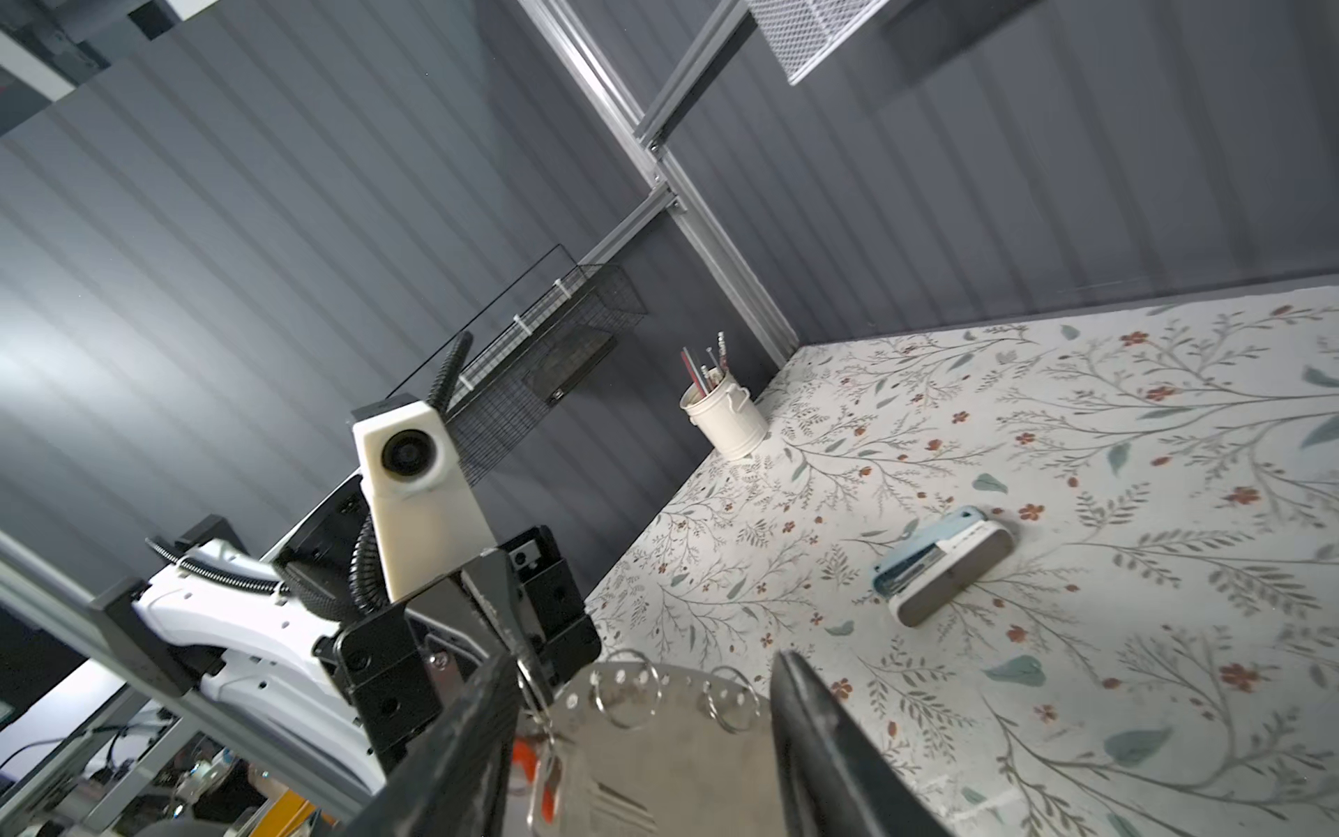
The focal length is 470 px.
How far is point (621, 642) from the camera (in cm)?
62.5
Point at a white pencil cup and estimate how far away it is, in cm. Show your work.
Position in the image: (727, 416)
Edges: (704, 434), (749, 393)
Apparent size = sqrt((749 - 704)^2 + (434 - 393)^2) = 61 px
Physical size: about 9.3 cm
Depth = focal length * physical size / apparent size = 470 * 9.3 / 61 = 71.7 cm
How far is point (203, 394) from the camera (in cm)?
63.9
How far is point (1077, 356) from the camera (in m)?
0.45
